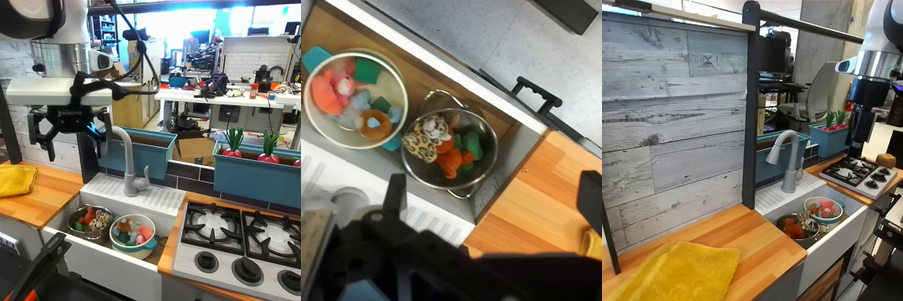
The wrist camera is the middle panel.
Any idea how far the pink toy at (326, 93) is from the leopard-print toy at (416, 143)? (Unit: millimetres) around 125 millimeters
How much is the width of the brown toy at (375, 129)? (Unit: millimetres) around 38 millimeters
